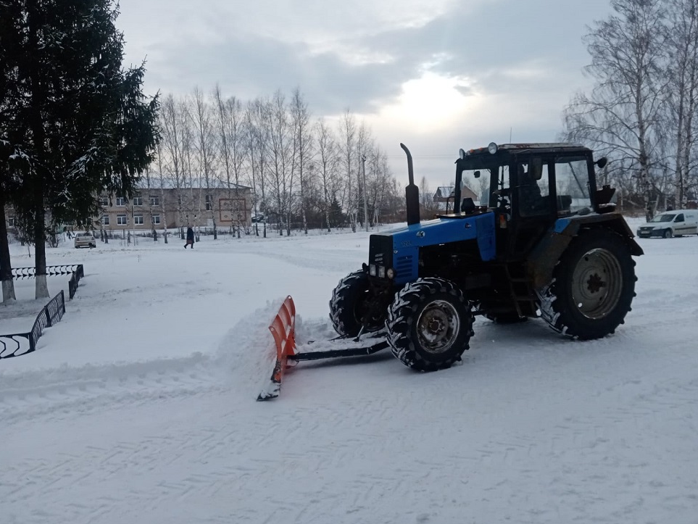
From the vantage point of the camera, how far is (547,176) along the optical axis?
7244mm

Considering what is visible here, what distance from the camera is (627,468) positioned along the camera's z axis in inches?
154

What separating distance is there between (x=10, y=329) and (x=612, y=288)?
1127cm

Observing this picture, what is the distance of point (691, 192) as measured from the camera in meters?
35.5

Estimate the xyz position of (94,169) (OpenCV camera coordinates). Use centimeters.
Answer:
(-635, -230, 1340)

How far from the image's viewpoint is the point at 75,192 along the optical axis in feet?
43.8

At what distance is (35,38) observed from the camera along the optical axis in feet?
44.3

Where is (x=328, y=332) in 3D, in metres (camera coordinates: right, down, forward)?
(-0.29, 1.02, 7.81)

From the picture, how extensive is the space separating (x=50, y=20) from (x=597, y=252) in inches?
562

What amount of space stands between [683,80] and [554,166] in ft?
88.2

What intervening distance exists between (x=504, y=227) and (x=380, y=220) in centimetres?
6177

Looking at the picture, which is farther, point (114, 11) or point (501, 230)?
point (114, 11)

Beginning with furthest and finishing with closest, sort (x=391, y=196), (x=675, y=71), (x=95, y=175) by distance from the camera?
1. (x=391, y=196)
2. (x=675, y=71)
3. (x=95, y=175)

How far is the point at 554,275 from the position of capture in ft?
23.0

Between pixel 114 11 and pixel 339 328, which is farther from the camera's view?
pixel 114 11

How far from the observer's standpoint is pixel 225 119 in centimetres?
5048

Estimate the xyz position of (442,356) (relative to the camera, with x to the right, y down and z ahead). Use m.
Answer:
(1.08, 1.10, 6.23)

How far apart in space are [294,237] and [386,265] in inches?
1661

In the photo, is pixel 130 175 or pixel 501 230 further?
pixel 130 175

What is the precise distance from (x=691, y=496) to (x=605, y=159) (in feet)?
16.8

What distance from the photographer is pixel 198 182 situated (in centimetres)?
5371

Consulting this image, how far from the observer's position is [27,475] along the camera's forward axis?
13.9 feet

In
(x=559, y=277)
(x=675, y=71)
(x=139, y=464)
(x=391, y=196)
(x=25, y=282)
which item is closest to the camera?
(x=139, y=464)
